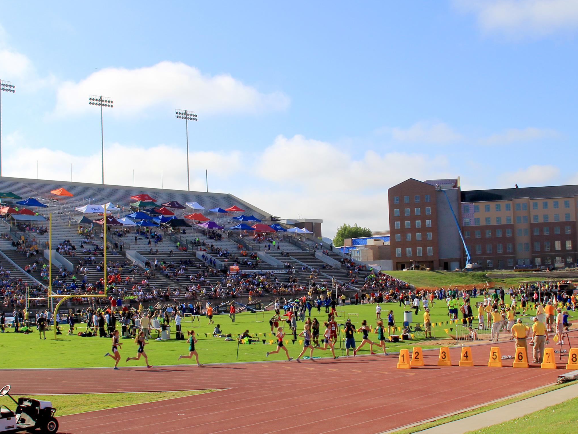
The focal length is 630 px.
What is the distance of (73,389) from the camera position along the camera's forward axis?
59.3 ft

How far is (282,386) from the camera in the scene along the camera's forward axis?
56.4 feet

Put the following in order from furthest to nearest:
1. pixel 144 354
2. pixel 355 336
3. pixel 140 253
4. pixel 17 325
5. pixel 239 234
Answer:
pixel 239 234, pixel 140 253, pixel 17 325, pixel 355 336, pixel 144 354

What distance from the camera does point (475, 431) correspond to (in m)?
10.1

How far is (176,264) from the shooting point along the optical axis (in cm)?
6178

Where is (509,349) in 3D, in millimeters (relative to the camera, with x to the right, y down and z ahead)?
(8325, 4993, 23081)

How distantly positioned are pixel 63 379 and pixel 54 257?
38.0m

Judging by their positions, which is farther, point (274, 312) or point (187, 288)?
point (187, 288)

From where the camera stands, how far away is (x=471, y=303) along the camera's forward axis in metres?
48.2

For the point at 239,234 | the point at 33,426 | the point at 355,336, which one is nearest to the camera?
the point at 33,426

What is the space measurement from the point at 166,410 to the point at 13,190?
216 ft

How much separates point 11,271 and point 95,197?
94.1 ft

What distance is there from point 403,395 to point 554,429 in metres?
6.73

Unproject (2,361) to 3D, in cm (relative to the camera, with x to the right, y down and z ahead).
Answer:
(-1109, 560, 2479)

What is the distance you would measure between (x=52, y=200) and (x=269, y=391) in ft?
206

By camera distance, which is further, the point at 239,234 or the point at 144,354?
the point at 239,234

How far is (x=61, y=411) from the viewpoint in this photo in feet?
49.0

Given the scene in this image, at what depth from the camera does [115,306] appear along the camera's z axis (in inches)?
1772

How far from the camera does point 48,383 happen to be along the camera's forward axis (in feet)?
63.0

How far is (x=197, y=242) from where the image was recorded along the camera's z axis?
230 feet

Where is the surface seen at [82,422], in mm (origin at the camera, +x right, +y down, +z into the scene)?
(-4431, 4431, 13594)

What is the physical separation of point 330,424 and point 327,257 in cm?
6317
